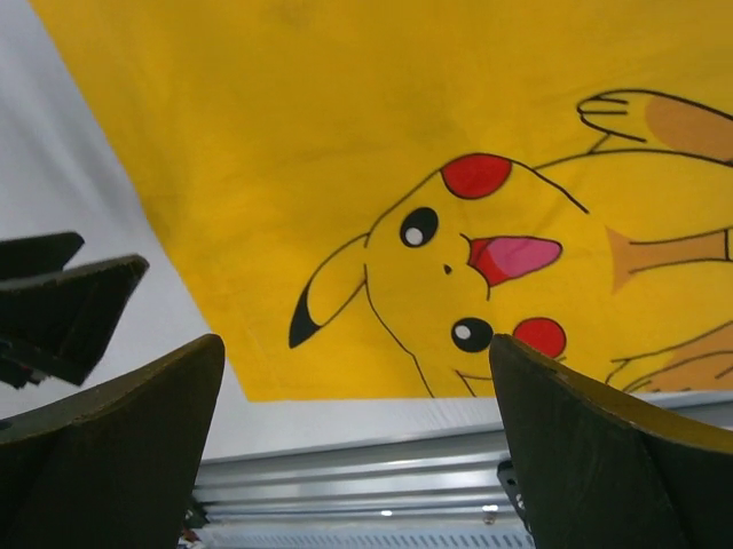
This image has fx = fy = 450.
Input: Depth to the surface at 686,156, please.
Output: 21.8 cm
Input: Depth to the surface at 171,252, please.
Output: 36.2 cm
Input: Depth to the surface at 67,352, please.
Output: 25.8 cm
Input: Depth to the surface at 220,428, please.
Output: 47.2 cm
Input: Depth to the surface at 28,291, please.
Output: 24.0 cm
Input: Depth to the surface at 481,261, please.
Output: 28.0 cm
